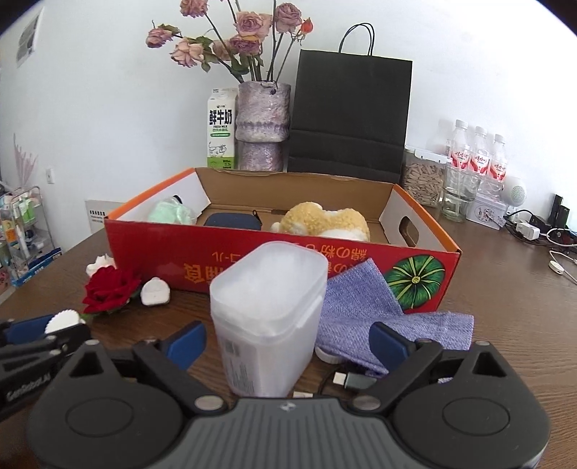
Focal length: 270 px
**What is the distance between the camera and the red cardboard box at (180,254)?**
Approximately 21.7 cm.

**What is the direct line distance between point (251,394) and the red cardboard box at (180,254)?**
Approximately 13.3 cm.

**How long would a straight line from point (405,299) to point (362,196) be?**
roughly 22.6 cm

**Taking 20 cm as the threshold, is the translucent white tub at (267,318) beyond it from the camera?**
no

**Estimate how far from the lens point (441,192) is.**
The depth is 52.7 cm.

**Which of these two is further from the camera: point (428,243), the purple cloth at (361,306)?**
Point (428,243) lies farther out.

